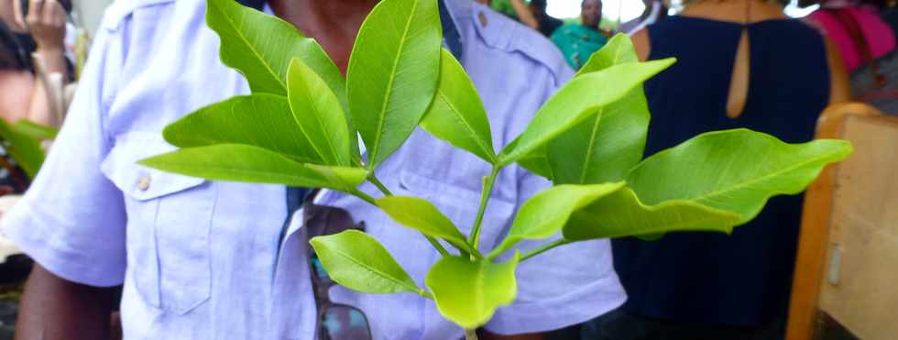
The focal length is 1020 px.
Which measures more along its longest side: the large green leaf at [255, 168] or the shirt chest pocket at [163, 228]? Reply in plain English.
Of the large green leaf at [255, 168] and the shirt chest pocket at [163, 228], the one you would call bigger is the shirt chest pocket.
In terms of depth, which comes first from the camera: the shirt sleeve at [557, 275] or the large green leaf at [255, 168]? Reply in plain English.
Depth-wise, of the shirt sleeve at [557, 275] and the large green leaf at [255, 168], the nearer is the large green leaf.
